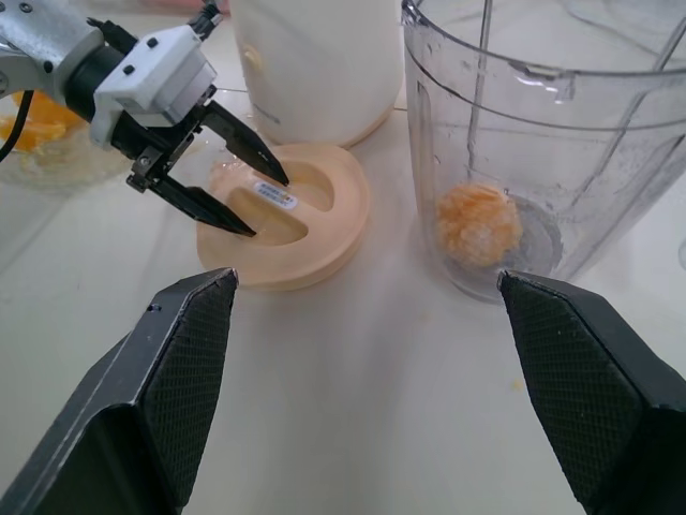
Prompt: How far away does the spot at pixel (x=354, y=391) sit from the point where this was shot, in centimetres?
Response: 24.0 cm.

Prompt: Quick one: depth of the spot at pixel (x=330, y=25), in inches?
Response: 10.9 in.

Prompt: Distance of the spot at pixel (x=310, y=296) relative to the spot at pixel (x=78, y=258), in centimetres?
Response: 18.6 cm.

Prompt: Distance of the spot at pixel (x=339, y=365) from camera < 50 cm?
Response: Yes.

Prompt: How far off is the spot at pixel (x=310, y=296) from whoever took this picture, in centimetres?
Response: 27.4 cm.

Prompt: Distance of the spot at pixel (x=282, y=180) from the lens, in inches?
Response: 12.2 in.

